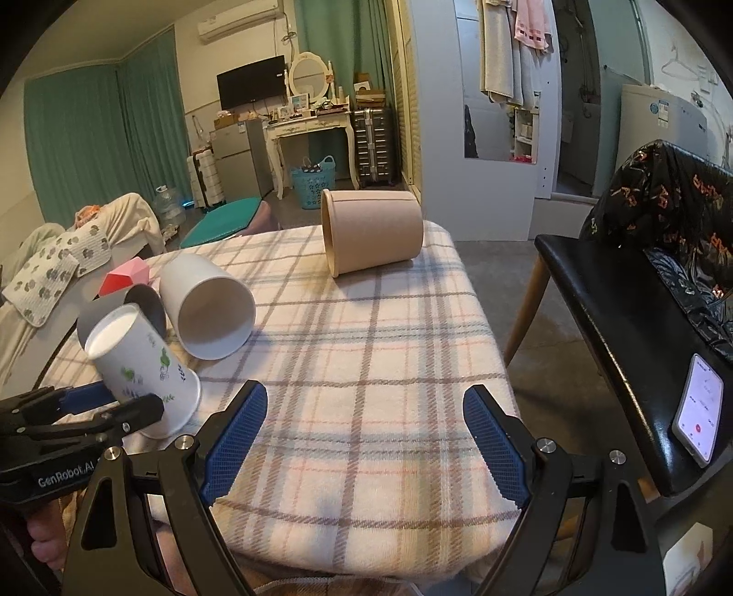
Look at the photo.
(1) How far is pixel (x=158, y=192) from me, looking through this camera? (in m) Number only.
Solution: 2.103
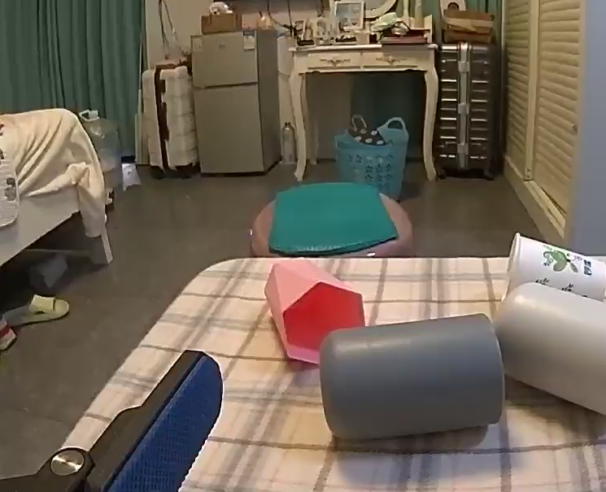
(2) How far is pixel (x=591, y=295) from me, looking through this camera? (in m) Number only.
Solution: 0.346
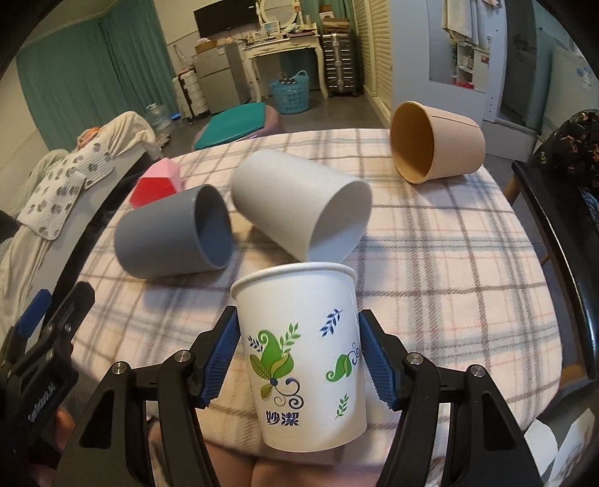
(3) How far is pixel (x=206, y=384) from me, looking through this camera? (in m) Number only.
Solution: 0.063
